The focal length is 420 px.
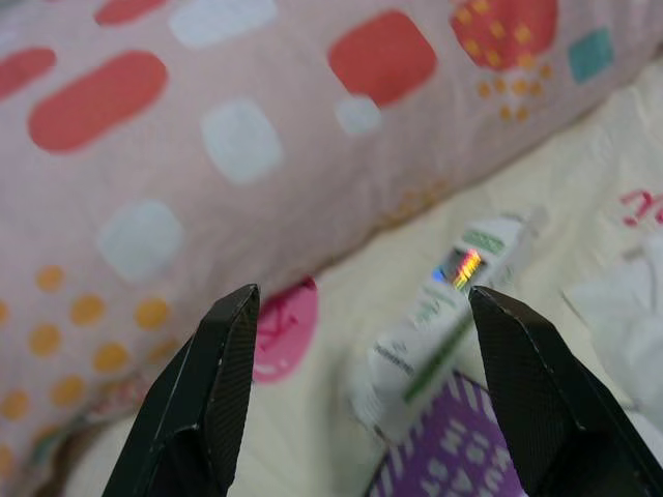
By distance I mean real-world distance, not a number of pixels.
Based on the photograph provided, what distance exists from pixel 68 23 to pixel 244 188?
0.179 meters

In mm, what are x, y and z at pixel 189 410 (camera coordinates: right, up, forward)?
(-23, -26, 68)

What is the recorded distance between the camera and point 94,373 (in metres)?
0.202

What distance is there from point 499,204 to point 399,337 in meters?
0.121

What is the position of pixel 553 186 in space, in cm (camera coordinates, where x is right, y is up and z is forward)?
(15.3, 4.3, 28.3)

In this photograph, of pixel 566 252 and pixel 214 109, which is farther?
pixel 566 252

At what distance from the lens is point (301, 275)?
0.828 feet

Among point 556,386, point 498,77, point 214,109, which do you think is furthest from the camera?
point 498,77

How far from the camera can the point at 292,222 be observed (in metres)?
0.226

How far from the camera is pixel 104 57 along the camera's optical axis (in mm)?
236

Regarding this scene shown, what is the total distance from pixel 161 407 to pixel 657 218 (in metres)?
0.310

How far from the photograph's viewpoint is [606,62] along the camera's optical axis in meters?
0.283

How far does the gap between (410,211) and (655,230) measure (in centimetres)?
15.3

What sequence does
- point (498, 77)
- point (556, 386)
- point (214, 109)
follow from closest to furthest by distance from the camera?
point (556, 386), point (214, 109), point (498, 77)

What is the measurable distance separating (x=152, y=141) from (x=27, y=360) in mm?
119

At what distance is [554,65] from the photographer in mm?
266

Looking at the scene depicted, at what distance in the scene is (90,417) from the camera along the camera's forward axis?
0.217 m

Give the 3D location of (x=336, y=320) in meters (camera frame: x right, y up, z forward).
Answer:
(0.004, -0.043, 0.254)

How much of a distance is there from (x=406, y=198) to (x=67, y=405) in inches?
8.33

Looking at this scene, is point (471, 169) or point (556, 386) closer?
point (556, 386)

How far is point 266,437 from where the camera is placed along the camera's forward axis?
233 mm

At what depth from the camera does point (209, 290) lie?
0.216 m

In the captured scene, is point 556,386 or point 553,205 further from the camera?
point 553,205
